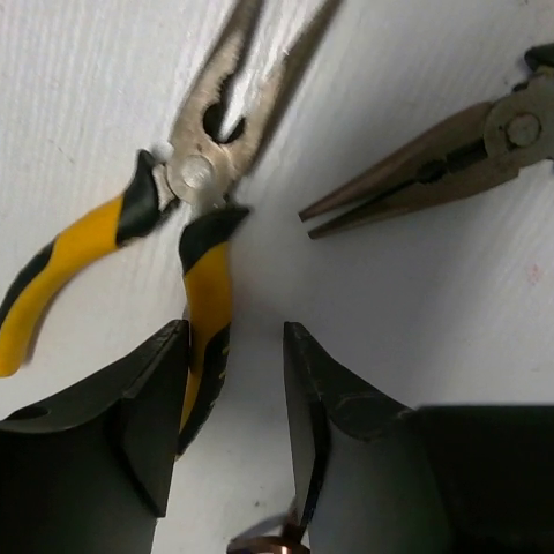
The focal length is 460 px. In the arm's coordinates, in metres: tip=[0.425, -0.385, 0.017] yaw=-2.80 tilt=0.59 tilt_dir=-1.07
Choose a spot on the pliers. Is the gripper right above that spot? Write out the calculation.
Pliers: at (479, 149)
Going straight down, the gripper lands at: (234, 332)
Error right in the image ≈ 0.067 m
Error up in the image ≈ 0.058 m
Image right, in the arm's axes = (cos(yaw), sin(yaw)) = (cos(-2.80), sin(-2.80)) = (-0.942, -0.335)
Image up, in the arm's axes = (-sin(yaw), cos(yaw)) = (0.335, -0.942)
Move = error right × image right + error up × image up = 0.067 × (-0.942, -0.335) + 0.058 × (0.335, -0.942) = (-0.044, -0.077) m
Goal = tip + move = (0.425, -0.385) + (-0.044, -0.077) = (0.381, -0.462) m
Distance to move = √((-0.044)² + (-0.077)²) = 0.089 m
Lined up (within 0.02 m)? 0.089 ≥ 0.02, so no
